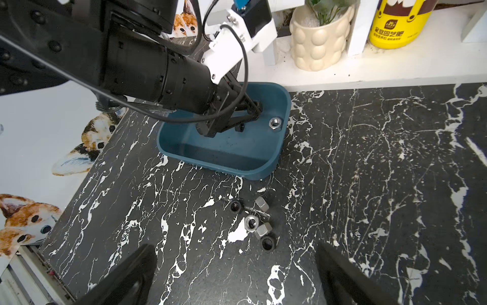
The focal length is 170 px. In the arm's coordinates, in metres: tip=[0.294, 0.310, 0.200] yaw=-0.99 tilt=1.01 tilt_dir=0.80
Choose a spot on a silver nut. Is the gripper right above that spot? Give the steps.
Silver nut: at (261, 202)
Going straight down, the gripper lands at: (278, 255)
Error right in the image ≈ -0.015 m
Error up in the image ≈ 0.066 m
Image right, in the arm's axes = (cos(yaw), sin(yaw)) = (cos(-0.99), sin(-0.99)) = (0.549, -0.836)
Image up, in the arm's axes = (-sin(yaw), cos(yaw)) = (0.836, 0.549)
Move = error right × image right + error up × image up = -0.015 × (0.549, -0.836) + 0.066 × (0.836, 0.549) = (0.047, 0.049) m
Target = tip + move = (0.294, 0.310) + (0.047, 0.049) = (0.341, 0.359) m
Distance to move = √(0.047² + 0.049²) = 0.068 m
Lined up (within 0.02 m)? 0.068 ≥ 0.02, so no
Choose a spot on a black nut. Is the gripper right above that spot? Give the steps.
Black nut: at (236, 207)
Going straight down, the gripper lands at: (278, 255)
Error right in the image ≈ -0.065 m
Error up in the image ≈ 0.068 m
Image right, in the arm's axes = (cos(yaw), sin(yaw)) = (cos(-0.99), sin(-0.99)) = (0.549, -0.836)
Image up, in the arm's axes = (-sin(yaw), cos(yaw)) = (0.836, 0.549)
Move = error right × image right + error up × image up = -0.065 × (0.549, -0.836) + 0.068 × (0.836, 0.549) = (0.021, 0.092) m
Target = tip + move = (0.294, 0.310) + (0.021, 0.092) = (0.315, 0.402) m
Distance to move = √(0.021² + 0.092²) = 0.094 m
Lined up (within 0.02 m)? 0.094 ≥ 0.02, so no
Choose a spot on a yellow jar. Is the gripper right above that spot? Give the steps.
Yellow jar: at (401, 16)
Going straight down, the gripper lands at: (278, 255)
Error right in the image ≈ 0.228 m
Error up in the image ≈ 0.299 m
Image right, in the arm's axes = (cos(yaw), sin(yaw)) = (cos(-0.99), sin(-0.99)) = (0.549, -0.836)
Image up, in the arm's axes = (-sin(yaw), cos(yaw)) = (0.836, 0.549)
Move = error right × image right + error up × image up = 0.228 × (0.549, -0.836) + 0.299 × (0.836, 0.549) = (0.375, -0.026) m
Target = tip + move = (0.294, 0.310) + (0.375, -0.026) = (0.669, 0.284) m
Distance to move = √(0.375² + (-0.026)²) = 0.376 m
Lined up (within 0.02 m)? 0.376 ≥ 0.02, so no
